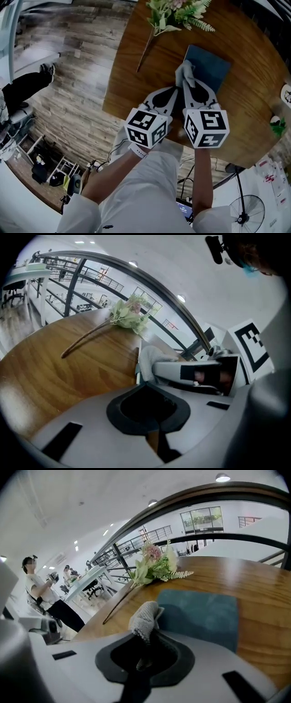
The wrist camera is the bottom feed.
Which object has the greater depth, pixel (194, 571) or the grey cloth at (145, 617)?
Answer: Pixel (194, 571) lies farther out.
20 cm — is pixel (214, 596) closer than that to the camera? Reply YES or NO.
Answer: YES.
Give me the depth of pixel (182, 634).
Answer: Around 8.7 cm.
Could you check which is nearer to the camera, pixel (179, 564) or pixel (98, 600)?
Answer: Going with pixel (179, 564).
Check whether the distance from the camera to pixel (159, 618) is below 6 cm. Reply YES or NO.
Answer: NO.
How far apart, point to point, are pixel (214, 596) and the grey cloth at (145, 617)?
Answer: It comes to 11.9 cm.
